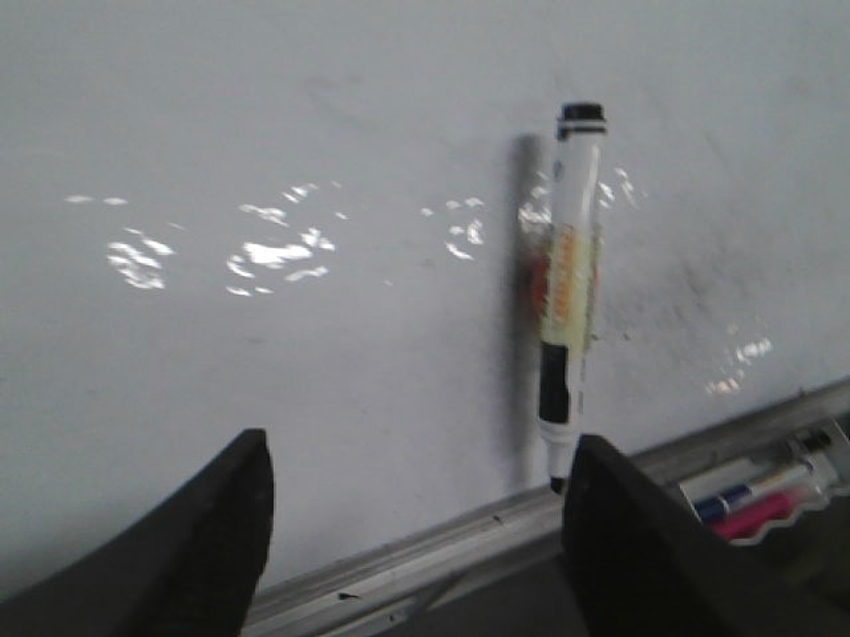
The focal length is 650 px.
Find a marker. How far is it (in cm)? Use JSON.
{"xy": [574, 248], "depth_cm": 21.8}
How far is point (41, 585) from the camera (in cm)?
7.0
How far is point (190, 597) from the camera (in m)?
0.080
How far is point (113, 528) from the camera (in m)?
0.181
